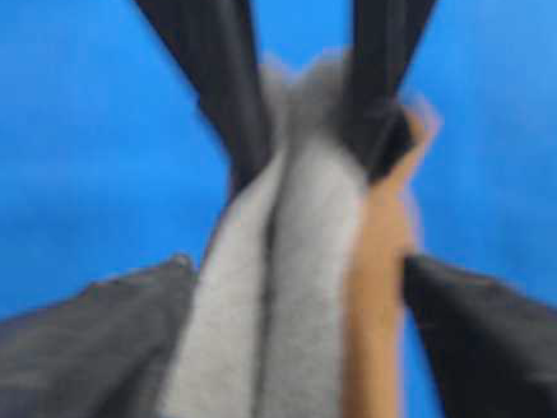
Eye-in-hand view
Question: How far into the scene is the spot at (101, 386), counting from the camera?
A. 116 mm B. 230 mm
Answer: A

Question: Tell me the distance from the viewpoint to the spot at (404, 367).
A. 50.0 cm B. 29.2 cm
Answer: B

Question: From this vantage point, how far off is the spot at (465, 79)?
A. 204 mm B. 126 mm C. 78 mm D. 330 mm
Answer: D

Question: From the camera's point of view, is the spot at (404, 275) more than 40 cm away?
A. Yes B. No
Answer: B

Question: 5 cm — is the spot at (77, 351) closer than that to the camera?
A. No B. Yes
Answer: A

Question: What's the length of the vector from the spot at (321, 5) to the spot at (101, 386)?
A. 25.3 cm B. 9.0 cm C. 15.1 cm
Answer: A

